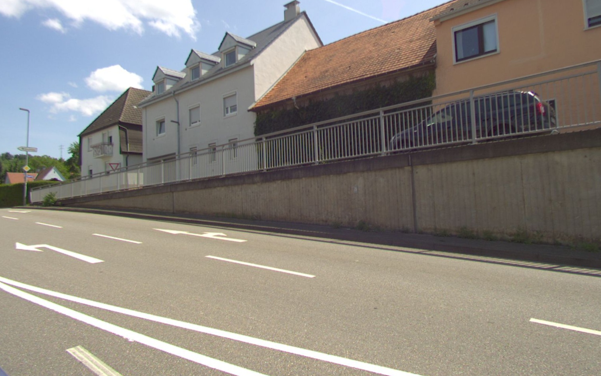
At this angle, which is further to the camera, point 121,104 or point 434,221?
point 121,104

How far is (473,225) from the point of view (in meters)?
8.99

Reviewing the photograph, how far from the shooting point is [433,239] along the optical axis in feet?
29.6

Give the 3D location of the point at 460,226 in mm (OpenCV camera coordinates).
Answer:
(3728, 867, 9171)

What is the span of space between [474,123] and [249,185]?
8.12 meters

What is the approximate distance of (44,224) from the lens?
16.3m

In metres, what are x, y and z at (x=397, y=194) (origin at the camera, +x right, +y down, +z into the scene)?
(2.55, 0.17, 10.30)

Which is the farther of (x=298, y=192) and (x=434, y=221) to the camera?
(x=298, y=192)

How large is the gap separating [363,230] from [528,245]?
161 inches

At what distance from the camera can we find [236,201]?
1501 cm

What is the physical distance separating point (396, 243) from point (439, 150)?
7.97ft

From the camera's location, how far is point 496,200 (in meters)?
8.67

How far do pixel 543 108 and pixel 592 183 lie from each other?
174 centimetres

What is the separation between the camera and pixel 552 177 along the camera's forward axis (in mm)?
7923

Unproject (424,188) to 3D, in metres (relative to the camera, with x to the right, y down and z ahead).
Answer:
(3.11, 0.01, 9.83)

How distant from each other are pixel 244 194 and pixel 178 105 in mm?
17649

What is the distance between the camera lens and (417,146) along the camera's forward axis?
11.0m

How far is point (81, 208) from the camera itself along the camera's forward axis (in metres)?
25.9

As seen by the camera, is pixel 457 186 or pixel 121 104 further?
pixel 121 104

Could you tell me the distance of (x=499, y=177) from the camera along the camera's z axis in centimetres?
862

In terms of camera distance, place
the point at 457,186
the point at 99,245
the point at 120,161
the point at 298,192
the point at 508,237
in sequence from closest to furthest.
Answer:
the point at 508,237, the point at 457,186, the point at 99,245, the point at 298,192, the point at 120,161

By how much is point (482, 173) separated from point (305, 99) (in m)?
13.6

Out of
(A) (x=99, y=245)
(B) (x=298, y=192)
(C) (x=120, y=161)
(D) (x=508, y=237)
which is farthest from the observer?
(C) (x=120, y=161)
